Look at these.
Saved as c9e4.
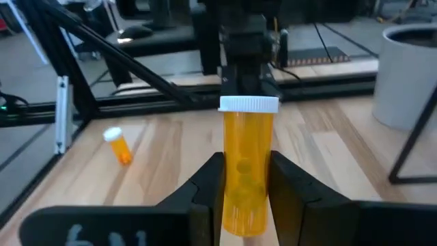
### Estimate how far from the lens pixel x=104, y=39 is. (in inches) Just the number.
15.9

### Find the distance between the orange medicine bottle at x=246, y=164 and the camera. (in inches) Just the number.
3.8

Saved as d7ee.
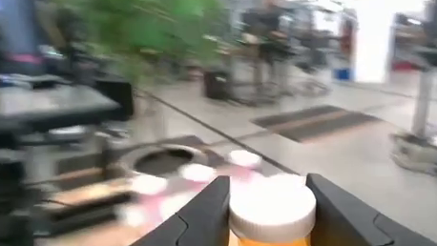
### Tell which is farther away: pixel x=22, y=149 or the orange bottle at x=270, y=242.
pixel x=22, y=149

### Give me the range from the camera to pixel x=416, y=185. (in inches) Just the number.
79.6

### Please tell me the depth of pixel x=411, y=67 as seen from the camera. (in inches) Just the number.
177.1

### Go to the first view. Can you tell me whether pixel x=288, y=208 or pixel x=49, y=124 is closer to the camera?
pixel x=288, y=208

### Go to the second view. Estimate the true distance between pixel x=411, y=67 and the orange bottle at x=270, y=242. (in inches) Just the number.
210.4

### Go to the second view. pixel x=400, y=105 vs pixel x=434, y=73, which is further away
pixel x=400, y=105

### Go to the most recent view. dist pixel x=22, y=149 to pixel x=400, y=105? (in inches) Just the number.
169.0

